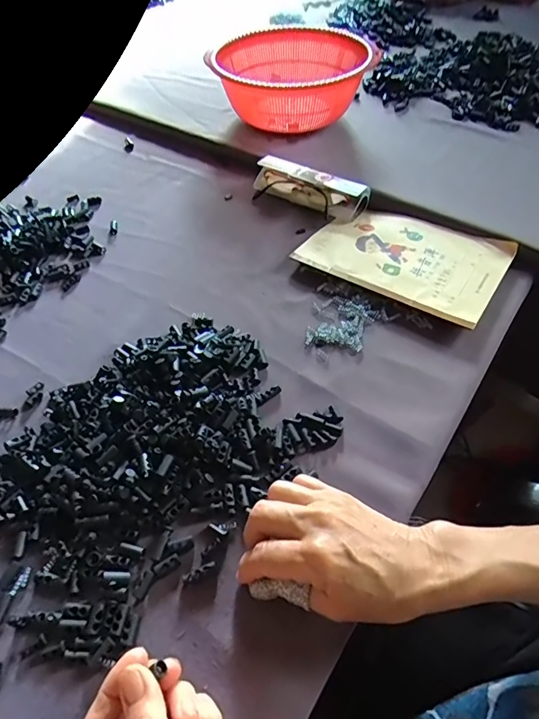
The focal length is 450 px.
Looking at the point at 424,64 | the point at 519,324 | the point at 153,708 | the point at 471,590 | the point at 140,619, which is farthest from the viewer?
the point at 424,64

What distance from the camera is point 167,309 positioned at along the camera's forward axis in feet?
1.61

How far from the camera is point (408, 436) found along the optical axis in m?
0.38

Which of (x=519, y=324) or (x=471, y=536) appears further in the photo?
(x=519, y=324)

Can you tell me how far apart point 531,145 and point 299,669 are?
69.6cm

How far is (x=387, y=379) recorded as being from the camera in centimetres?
42.2

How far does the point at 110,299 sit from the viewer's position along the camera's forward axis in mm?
504

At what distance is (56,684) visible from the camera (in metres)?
0.28

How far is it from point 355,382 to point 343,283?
126 mm

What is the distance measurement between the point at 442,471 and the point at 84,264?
643 mm

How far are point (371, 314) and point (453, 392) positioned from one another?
0.378 feet

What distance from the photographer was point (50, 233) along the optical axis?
1.841 ft

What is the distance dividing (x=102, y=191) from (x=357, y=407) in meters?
0.49

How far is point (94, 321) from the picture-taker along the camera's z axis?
18.84 inches

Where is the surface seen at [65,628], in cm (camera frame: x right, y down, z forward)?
(-13.3, 17.6, 29.6)

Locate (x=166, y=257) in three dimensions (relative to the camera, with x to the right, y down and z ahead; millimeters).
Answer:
(-126, -124, 554)

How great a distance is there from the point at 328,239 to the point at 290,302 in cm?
10.2

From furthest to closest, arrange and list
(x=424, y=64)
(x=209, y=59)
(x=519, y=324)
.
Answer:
1. (x=424, y=64)
2. (x=209, y=59)
3. (x=519, y=324)

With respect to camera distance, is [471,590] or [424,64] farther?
[424,64]

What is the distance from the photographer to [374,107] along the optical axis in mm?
762

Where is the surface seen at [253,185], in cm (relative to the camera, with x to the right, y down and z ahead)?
(-2.2, -24.3, 63.3)

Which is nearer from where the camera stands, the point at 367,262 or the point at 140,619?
the point at 140,619

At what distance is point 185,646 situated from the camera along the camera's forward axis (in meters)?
0.29
